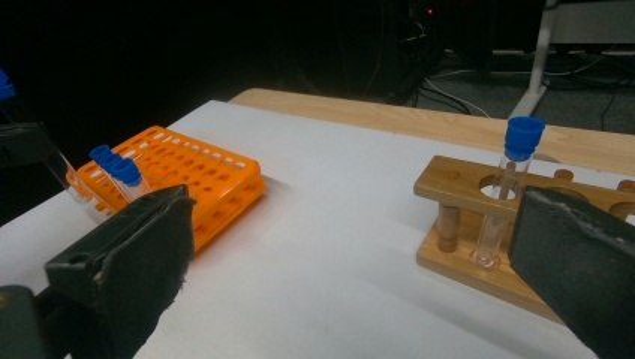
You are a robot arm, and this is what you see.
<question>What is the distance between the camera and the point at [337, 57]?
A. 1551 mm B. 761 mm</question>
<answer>A</answer>
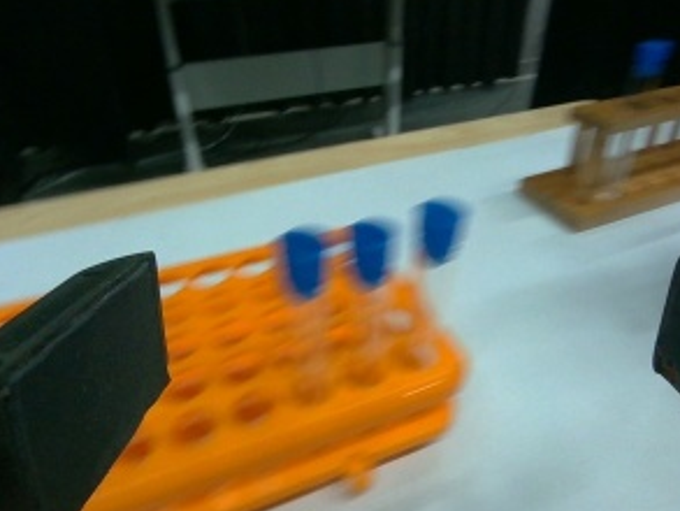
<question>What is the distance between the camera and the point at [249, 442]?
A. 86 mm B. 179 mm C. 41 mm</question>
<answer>B</answer>
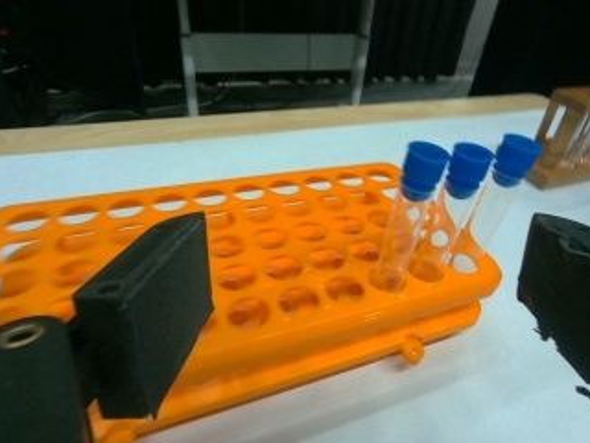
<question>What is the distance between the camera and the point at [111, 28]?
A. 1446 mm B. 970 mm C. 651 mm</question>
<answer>A</answer>
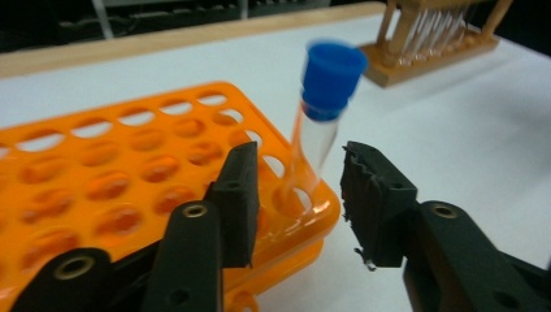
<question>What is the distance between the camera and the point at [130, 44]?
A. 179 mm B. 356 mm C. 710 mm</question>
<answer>B</answer>
